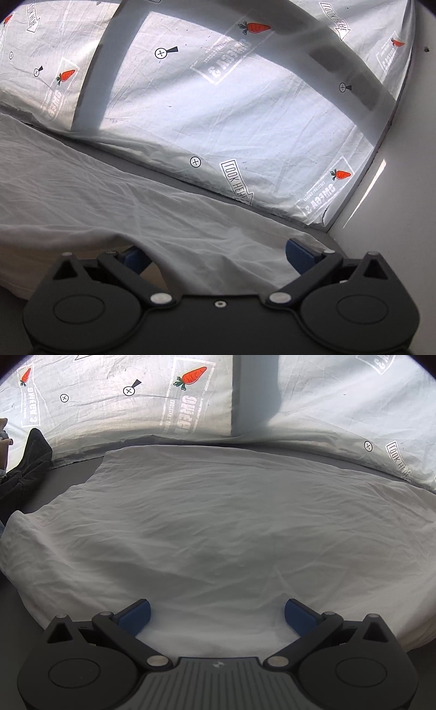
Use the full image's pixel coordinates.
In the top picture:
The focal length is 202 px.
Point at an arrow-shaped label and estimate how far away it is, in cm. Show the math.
Position in the image: (235, 181)
Opposite edges: (226, 161), (248, 204)
Size in pixels = sqrt((248 - 226)^2 + (204 - 161)^2) = 48 px
Real size: about 13.5 cm
Distance from the camera = focal length * real size / size in pixels = 202 * 13.5 / 48 = 56.8 cm
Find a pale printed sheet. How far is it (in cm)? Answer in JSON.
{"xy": [245, 108], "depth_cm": 46.6}
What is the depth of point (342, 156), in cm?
53.8
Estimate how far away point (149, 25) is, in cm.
32.1
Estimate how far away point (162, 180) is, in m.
0.458
